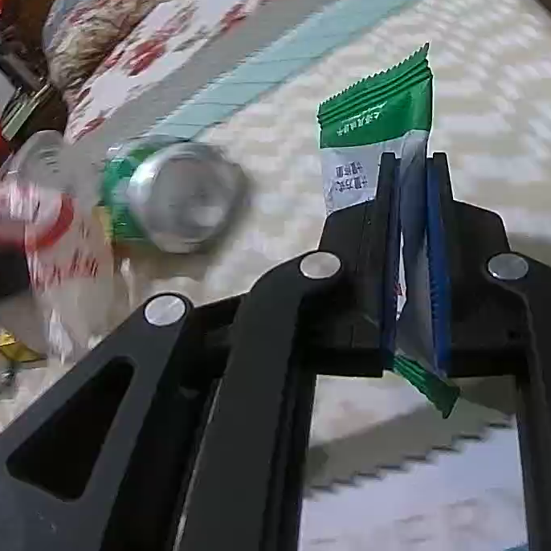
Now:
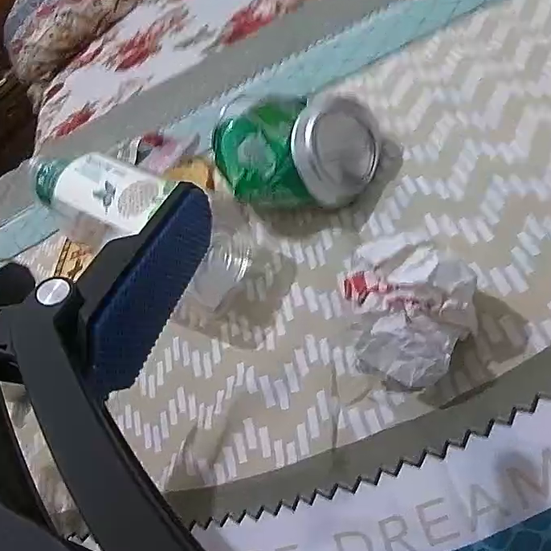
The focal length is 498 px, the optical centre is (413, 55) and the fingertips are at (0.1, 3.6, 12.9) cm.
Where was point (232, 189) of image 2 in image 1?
[110, 231]
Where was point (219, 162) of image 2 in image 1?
[105, 202]
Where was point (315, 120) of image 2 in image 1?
[149, 178]
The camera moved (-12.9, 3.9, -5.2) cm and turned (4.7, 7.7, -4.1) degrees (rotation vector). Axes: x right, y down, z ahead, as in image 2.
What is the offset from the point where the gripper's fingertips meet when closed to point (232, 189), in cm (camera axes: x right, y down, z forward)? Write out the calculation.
Match in image 1: (110, 231)
Lens distortion: too large to triangulate
Depth ≈ 28.0 cm
Right of the camera ≈ -11.0 cm
Down from the camera ≈ 8.1 cm
From the fingertips = (right, down, depth) − fingertips = (-11.0, 8.1, 28.0) − (0.1, 3.6, 12.9) = (-11.1, 4.5, 15.1) cm
Between the fingers? no
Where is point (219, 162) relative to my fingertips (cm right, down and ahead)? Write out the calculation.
Match in image 1: (105, 202)
Lens distortion: too large to triangulate
Depth ≈ 29.6 cm
Right of the camera ≈ -12.4 cm
Down from the camera ≈ 6.8 cm
From the fingertips = (right, down, depth) − fingertips = (-12.4, 6.8, 29.6) − (0.1, 3.6, 12.9) = (-12.5, 3.2, 16.7) cm
Between the fingers? no
